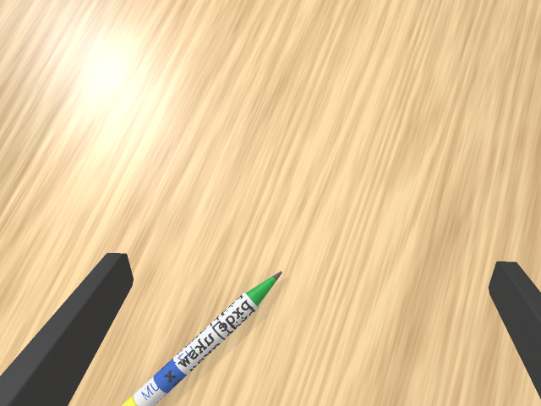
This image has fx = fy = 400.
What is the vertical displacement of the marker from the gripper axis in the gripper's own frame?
down 12.2 cm
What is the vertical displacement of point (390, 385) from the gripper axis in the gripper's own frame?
down 15.0 cm
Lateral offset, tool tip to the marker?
left 6.6 cm
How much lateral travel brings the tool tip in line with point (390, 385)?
right 4.9 cm
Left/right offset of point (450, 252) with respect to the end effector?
right 9.3 cm
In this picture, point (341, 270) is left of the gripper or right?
right
